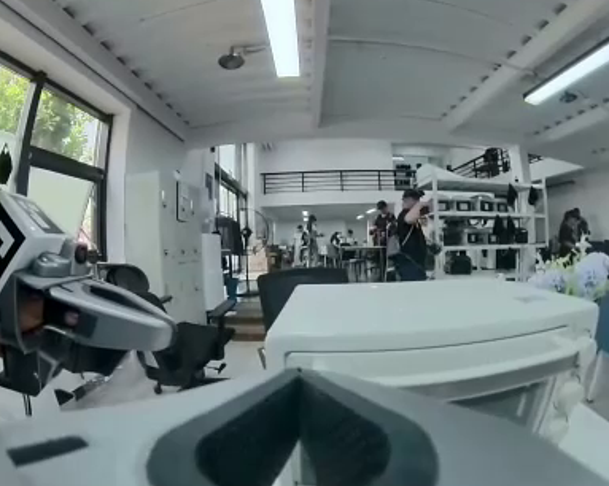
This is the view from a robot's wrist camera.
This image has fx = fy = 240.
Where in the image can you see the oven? (x=430, y=321)
